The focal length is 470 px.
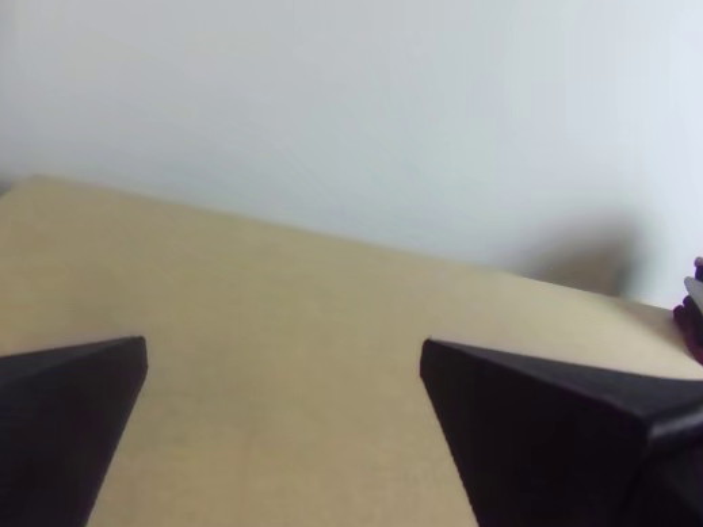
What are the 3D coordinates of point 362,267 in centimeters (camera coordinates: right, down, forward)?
(1.2, 0.4, 50.0)

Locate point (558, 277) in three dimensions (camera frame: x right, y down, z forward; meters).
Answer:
(0.397, 0.030, 0.831)

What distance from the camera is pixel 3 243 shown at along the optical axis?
313 mm

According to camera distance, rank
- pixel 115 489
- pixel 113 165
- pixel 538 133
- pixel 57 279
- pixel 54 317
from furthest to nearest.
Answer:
pixel 538 133 → pixel 113 165 → pixel 57 279 → pixel 54 317 → pixel 115 489

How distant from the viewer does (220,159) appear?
0.624m

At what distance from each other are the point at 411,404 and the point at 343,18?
49.4cm

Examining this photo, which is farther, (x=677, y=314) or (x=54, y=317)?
(x=677, y=314)

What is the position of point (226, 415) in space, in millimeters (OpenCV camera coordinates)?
(-69, 88, 252)

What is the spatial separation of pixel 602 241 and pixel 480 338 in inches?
21.26

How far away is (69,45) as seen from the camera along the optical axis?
1.661 feet

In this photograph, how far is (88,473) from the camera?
6.8 centimetres

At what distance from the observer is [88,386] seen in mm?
70

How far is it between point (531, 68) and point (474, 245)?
11.91 inches

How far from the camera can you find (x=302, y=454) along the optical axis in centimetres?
24.5

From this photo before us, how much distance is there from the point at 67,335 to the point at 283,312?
171 mm

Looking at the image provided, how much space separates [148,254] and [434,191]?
0.456m

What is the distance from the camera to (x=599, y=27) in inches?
24.67

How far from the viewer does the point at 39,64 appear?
1.666ft

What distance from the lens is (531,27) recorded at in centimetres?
61.2

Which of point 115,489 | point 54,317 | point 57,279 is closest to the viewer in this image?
point 115,489

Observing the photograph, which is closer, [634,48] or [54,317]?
[54,317]

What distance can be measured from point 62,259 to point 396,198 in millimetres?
488
